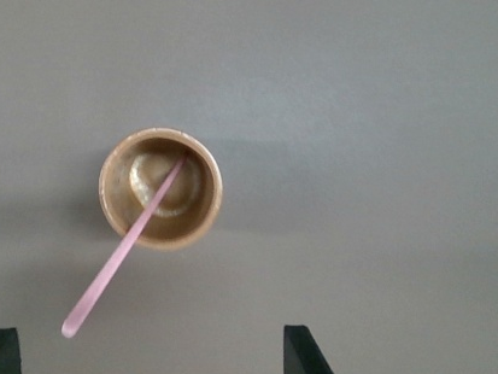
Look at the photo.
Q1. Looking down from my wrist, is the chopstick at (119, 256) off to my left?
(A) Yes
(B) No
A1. (A) Yes

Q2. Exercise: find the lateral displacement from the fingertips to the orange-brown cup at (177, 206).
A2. 9 millimeters to the right.

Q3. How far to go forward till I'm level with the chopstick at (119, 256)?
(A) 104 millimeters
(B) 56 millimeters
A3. (A) 104 millimeters

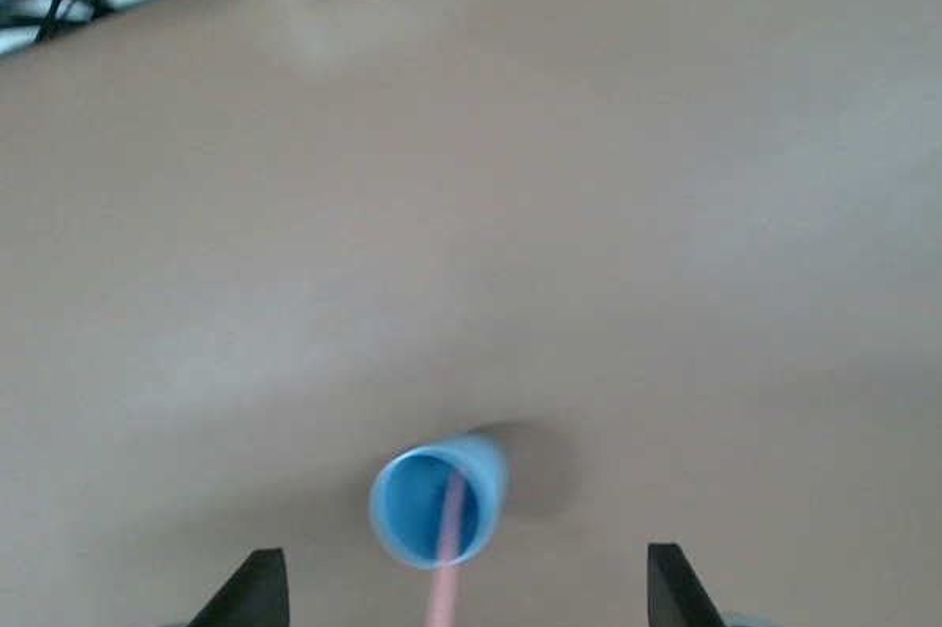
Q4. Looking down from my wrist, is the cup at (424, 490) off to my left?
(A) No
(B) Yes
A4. (B) Yes

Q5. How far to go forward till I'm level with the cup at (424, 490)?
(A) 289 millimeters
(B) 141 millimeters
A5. (A) 289 millimeters

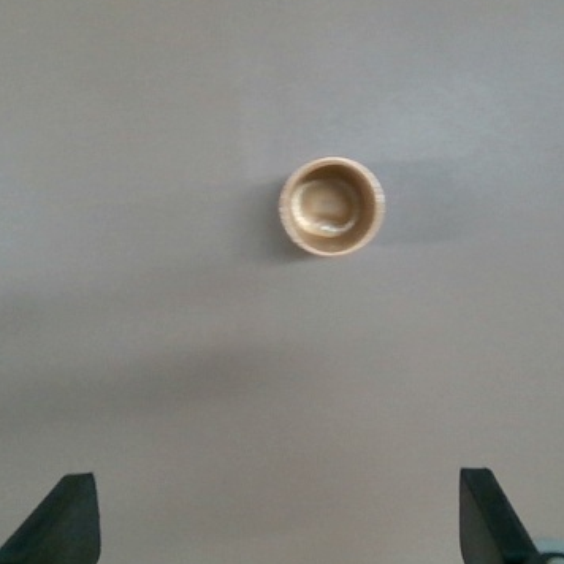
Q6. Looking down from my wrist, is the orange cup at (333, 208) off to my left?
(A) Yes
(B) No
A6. (B) No

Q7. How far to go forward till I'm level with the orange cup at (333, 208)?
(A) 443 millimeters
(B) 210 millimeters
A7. (A) 443 millimeters

